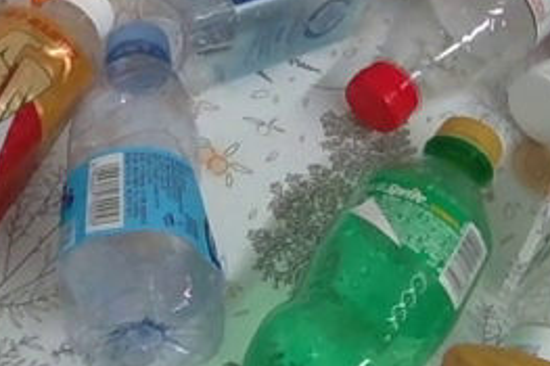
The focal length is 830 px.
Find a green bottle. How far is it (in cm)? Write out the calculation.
Pixel: (335, 358)
Endpoints: (319, 251), (454, 318)
Size in the image = sqrt((454 - 319)^2 + (318 - 251)^2) = 151 px
True size ≈ 5.5 cm
Depth = focal length * true size / size in the image = 830 * 5.5 / 151 = 30.2 cm
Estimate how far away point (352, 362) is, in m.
0.289
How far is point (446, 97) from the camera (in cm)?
42.5
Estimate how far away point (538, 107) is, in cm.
40.3
